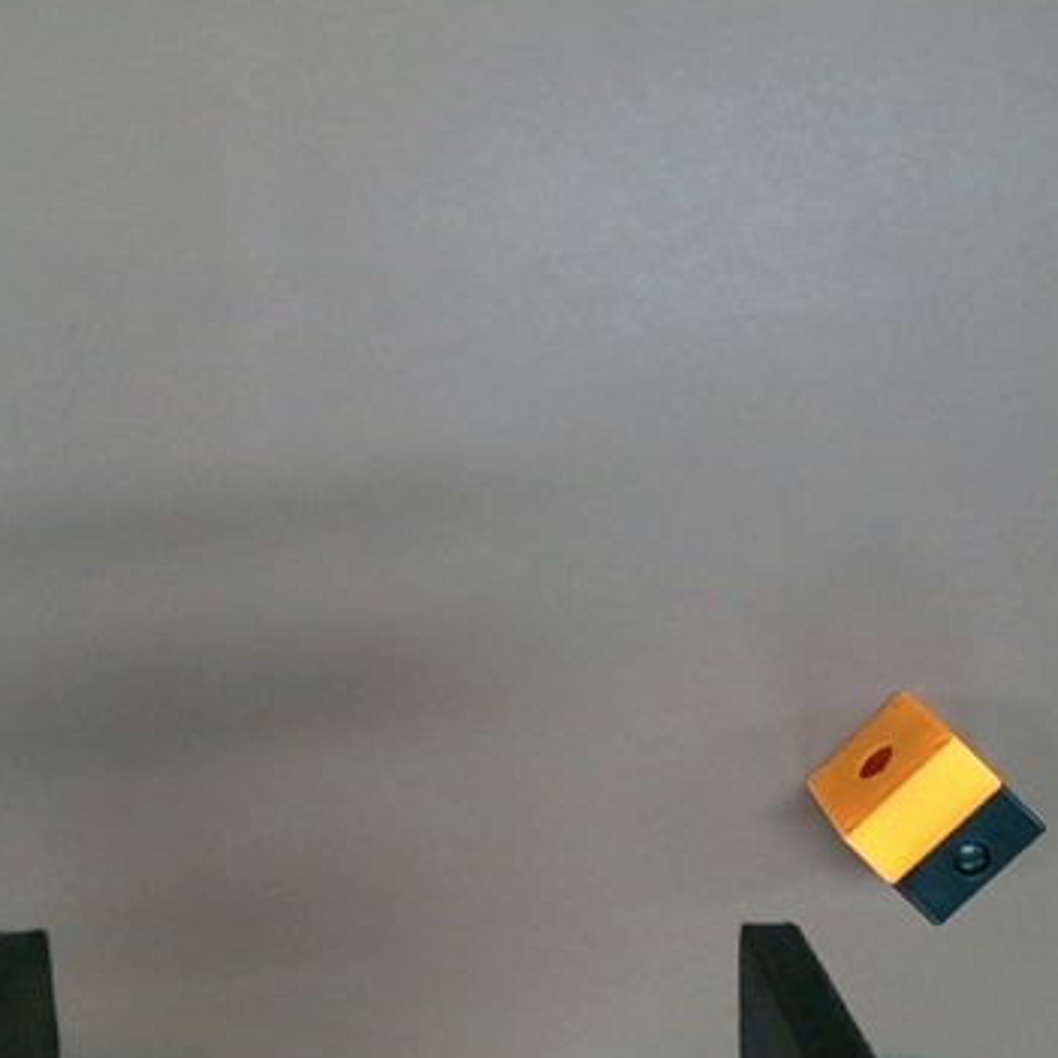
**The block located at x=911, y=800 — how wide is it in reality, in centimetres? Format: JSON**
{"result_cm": 9.0}

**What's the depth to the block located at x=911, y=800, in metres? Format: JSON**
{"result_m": 0.542}

